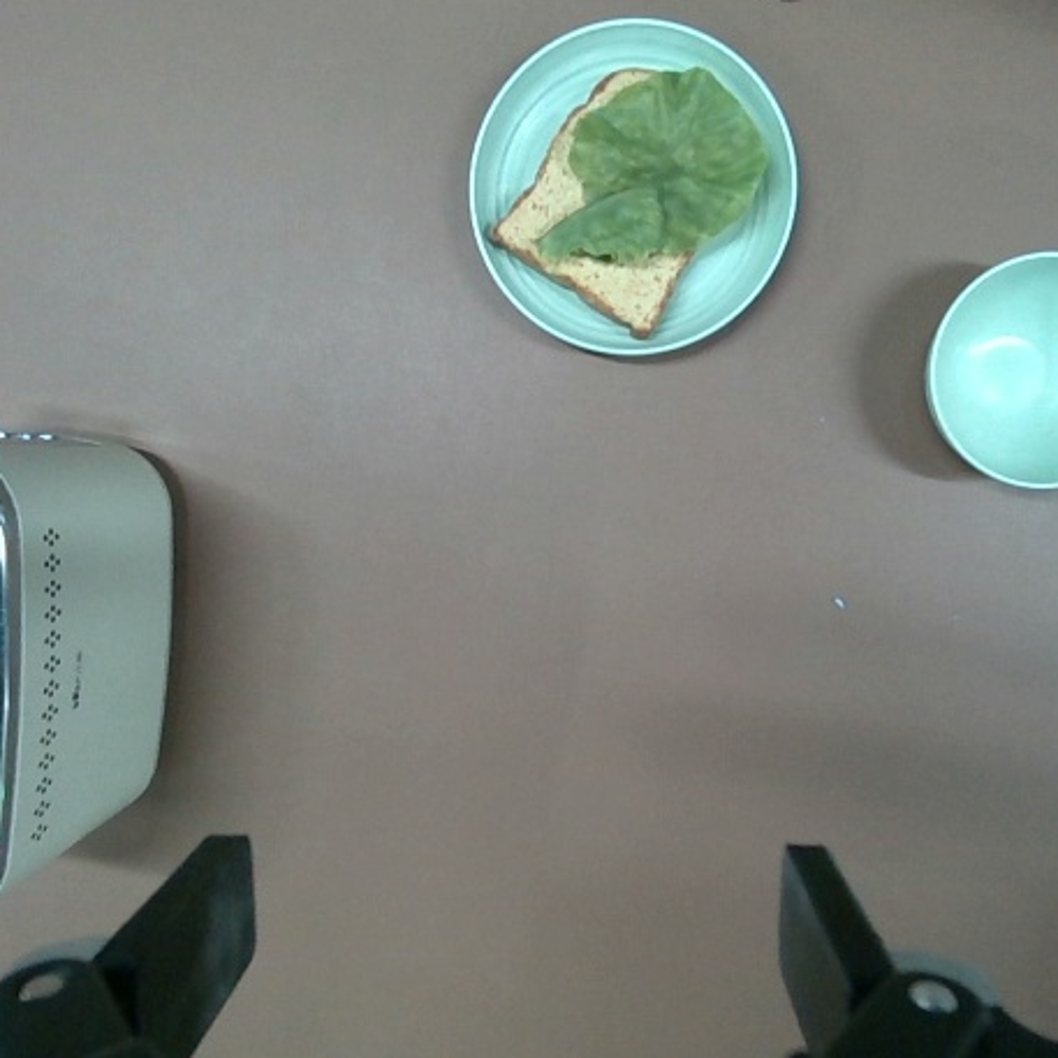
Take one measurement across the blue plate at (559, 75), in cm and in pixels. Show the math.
True size ≈ 19.9 cm
Edges: (471, 187), (795, 187)
Size in pixels = 795 − 471 = 324 px
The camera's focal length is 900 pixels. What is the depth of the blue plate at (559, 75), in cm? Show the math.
Distance = focal length × true size ÷ size in pixels = 900 × 19.9 ÷ 324 = 55.3 cm
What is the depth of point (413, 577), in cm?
59.7
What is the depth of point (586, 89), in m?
0.555
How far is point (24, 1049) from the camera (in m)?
0.096
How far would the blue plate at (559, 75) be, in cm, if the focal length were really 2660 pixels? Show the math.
Distance = focal length × true size ÷ size in pixels = 2660 × 19.9 ÷ 324 = 163.4 cm
